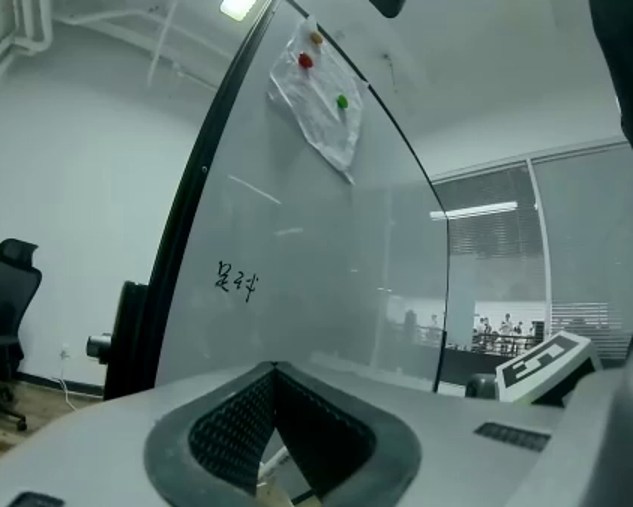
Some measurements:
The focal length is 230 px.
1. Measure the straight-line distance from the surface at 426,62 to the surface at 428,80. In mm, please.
216 millimeters
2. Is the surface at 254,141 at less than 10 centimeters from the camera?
No
